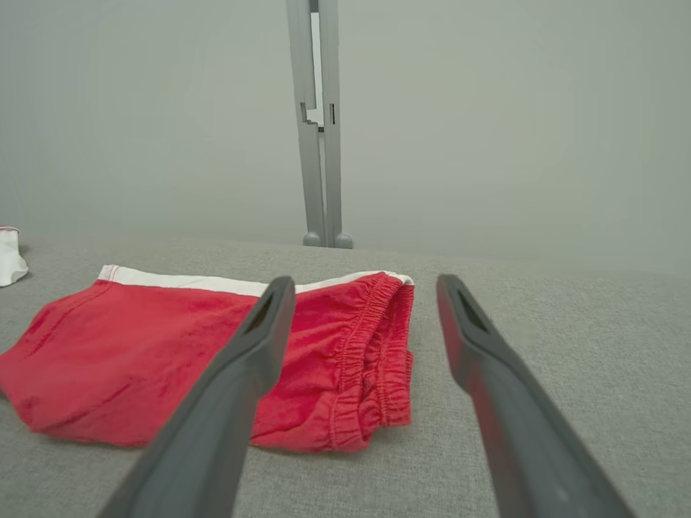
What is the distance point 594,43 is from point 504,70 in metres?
0.133

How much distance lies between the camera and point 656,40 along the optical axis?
1.658 feet

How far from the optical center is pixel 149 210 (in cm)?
81.0

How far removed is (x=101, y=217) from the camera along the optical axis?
842mm

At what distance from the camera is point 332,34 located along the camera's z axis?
0.580 metres

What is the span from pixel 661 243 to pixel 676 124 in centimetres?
22.4

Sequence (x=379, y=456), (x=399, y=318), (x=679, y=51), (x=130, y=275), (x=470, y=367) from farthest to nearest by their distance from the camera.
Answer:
(x=679, y=51)
(x=130, y=275)
(x=399, y=318)
(x=379, y=456)
(x=470, y=367)

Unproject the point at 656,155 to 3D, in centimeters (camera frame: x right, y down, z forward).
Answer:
(52.9, -17.7, 58.0)

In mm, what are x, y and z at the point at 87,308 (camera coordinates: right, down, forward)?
(-224, 43, 309)

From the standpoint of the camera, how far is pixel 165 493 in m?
0.053

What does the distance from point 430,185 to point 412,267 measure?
31.9 cm

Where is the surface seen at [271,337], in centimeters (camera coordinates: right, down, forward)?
(-1.8, 1.9, 8.7)

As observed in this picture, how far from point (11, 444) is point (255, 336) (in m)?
0.261

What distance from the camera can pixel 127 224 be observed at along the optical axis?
0.839 m

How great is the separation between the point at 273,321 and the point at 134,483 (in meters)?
0.044

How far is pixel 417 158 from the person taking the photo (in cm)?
65.4

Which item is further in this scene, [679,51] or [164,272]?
[679,51]

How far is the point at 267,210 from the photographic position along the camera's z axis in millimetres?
760

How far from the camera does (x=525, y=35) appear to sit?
533 millimetres

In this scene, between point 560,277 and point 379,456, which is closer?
point 379,456

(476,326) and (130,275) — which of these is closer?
(476,326)

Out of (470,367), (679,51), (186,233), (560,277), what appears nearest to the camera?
(470,367)

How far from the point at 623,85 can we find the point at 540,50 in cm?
14.6
